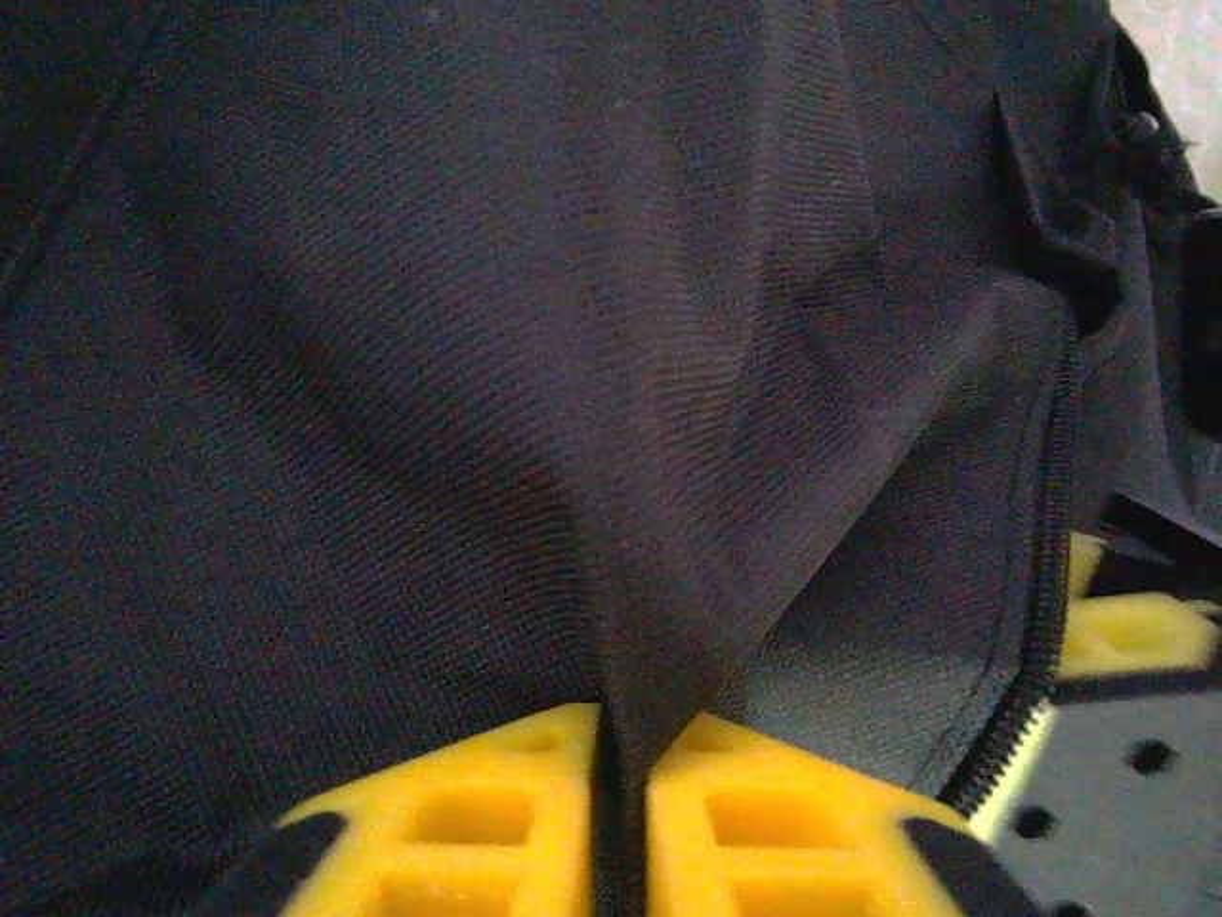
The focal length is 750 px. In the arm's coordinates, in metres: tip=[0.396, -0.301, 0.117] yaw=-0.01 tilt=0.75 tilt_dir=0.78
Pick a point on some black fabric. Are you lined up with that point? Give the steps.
Black fabric: at (485, 363)
Where the gripper would land if lowered straight down: (619, 692)
Error right in the picture ≈ -0.020 m
Error up in the picture ≈ 0.039 m
Picture right, in the arm's axes = (cos(yaw), sin(yaw)) = (cos(-0.01), sin(-0.01)) = (1.000, -0.010)
Picture up, in the arm's axes = (-sin(yaw), cos(yaw)) = (0.010, 1.000)
Move = error right × picture right + error up × picture up = -0.020 × (1.000, -0.010) + 0.039 × (0.010, 1.000) = (-0.020, 0.039) m
Goal = tip + move = (0.396, -0.301) + (-0.020, 0.039) = (0.376, -0.262) m
Distance to move = √((-0.020)² + 0.039²) = 0.044 m
Lined up (within 0.02 m)? 0.044 ≥ 0.02, so no
